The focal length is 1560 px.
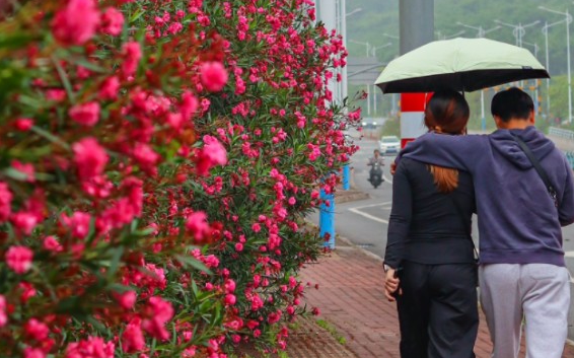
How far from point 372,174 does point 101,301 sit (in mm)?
57710

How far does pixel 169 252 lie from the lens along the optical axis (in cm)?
328

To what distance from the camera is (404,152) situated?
26.3 feet

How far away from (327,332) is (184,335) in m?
8.03

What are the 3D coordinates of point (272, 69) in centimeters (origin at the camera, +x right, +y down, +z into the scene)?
(-11, -78, 1116)

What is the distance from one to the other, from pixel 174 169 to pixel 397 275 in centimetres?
292

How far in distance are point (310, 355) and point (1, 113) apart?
955 centimetres

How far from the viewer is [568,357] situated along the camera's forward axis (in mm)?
12114

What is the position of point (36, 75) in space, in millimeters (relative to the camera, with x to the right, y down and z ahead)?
(-363, -150, 2262)

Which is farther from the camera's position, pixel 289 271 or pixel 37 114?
pixel 289 271

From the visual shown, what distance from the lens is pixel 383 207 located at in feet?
141

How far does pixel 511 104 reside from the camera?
300 inches

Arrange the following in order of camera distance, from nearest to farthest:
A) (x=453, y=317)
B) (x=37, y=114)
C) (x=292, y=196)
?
(x=37, y=114) < (x=453, y=317) < (x=292, y=196)

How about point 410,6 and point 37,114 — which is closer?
point 37,114

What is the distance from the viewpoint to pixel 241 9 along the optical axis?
10651 millimetres

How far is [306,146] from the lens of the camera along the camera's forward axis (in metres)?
11.3

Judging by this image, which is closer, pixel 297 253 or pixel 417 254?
pixel 417 254

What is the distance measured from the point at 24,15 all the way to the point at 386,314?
12.8 m

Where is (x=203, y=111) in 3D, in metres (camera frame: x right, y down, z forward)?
(-0.50, -0.41, 9.43)

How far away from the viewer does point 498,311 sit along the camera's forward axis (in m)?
7.38

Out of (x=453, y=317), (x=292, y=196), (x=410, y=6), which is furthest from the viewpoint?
(x=410, y=6)

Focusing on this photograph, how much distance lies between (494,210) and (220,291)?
288 centimetres

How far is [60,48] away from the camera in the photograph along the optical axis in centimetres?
242
